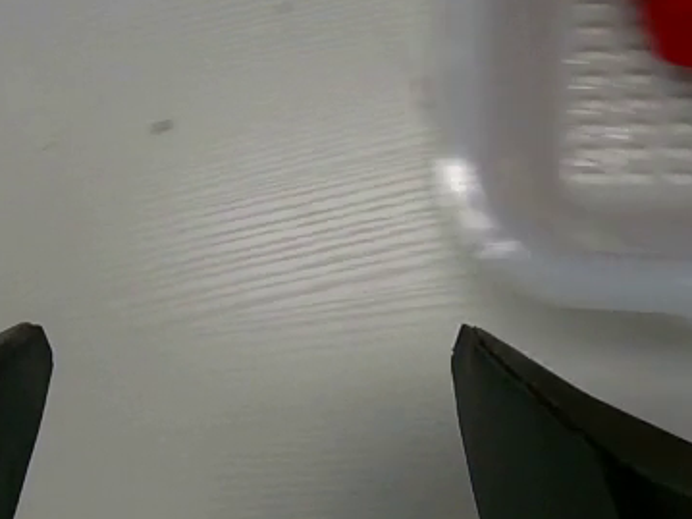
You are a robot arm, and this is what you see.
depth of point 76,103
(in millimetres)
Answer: 332 mm.
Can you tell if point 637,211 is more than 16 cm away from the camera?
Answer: Yes.
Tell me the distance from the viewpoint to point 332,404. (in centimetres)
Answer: 30.5 cm.
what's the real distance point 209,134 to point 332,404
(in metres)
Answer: 0.125 m.
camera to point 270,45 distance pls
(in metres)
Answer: 0.319 m.
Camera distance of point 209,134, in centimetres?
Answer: 32.1 cm.
